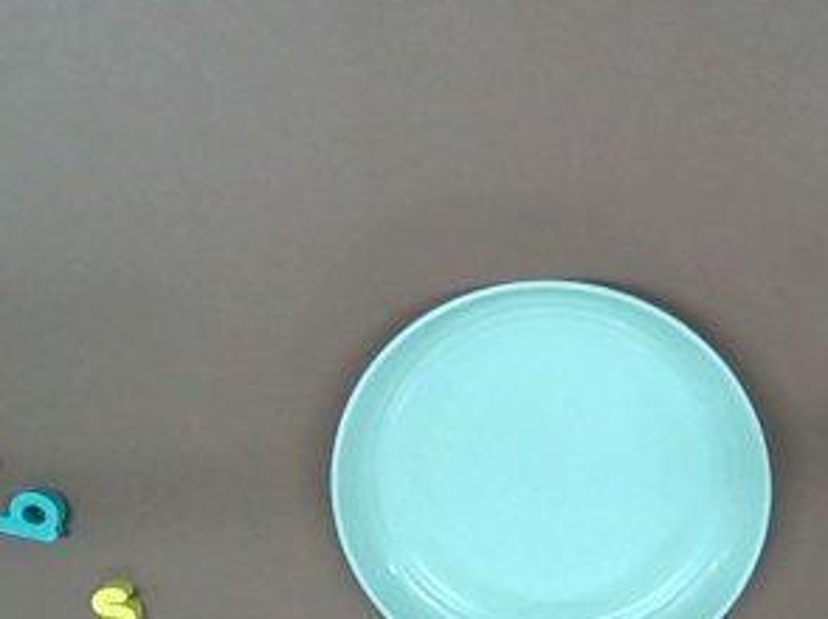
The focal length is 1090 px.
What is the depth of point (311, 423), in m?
0.517
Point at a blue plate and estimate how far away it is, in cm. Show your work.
Pixel: (553, 460)
Endpoints: (333, 485), (770, 485)
Apparent size = 770 - 333 = 437 px
True size ≈ 20.0 cm
Depth = focal length · true size / apparent size = 1090 · 20.0 / 437 = 49.9 cm
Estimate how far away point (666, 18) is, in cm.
46.3
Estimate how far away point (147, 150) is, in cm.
48.6
